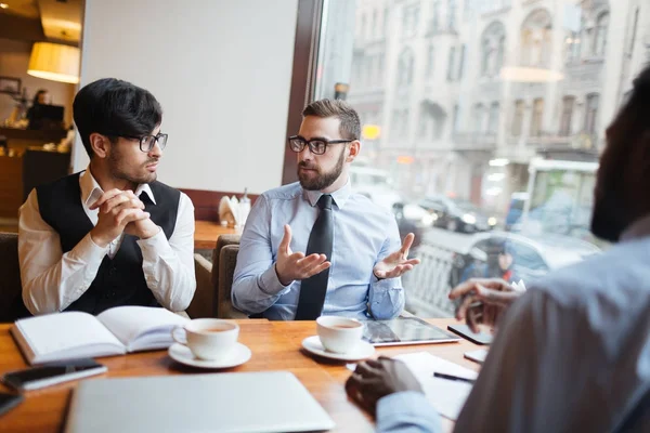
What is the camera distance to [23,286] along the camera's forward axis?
1.63m

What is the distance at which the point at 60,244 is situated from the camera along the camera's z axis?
1689 millimetres

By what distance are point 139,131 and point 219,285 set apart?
65cm

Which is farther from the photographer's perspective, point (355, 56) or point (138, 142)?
point (355, 56)

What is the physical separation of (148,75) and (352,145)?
6.02 ft

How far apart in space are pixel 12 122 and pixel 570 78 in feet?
26.7

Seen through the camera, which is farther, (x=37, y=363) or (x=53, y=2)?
(x=53, y=2)

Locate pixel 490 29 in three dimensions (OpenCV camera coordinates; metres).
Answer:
(0.88, -0.99, 2.93)

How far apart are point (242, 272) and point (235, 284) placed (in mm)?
45

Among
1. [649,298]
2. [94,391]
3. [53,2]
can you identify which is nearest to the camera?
[649,298]

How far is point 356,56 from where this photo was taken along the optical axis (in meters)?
3.83

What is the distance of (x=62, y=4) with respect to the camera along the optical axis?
611 centimetres

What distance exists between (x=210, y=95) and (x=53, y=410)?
2925mm

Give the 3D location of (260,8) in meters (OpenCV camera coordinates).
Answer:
(-0.42, -1.36, 3.61)

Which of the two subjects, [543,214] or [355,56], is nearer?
[543,214]

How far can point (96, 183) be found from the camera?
1734 millimetres

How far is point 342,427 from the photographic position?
92cm

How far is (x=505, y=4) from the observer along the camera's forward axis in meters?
2.78

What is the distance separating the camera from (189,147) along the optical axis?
11.7 feet

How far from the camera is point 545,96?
8.50 ft

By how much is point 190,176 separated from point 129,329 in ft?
8.25

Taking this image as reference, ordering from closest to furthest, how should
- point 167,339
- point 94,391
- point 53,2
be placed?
point 94,391, point 167,339, point 53,2

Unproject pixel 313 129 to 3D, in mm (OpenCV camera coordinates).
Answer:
(-42, -326, 2064)
